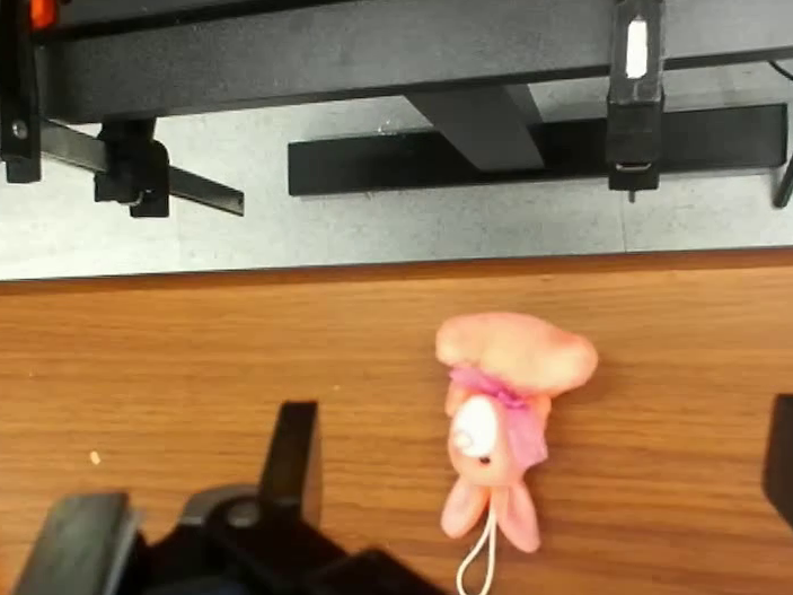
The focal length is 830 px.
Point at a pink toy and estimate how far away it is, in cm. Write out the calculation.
Pixel: (517, 360)
Edge pixels: (516, 314), (522, 550)
Apparent size = √((522 − 516)² + (550 − 314)²) = 236 px
True size ≈ 9.3 cm
Depth = focal length × true size ÷ apparent size = 830 × 9.3 ÷ 236 = 32.7 cm
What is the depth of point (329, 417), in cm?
34.6
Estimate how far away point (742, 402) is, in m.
0.31
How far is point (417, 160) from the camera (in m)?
1.11
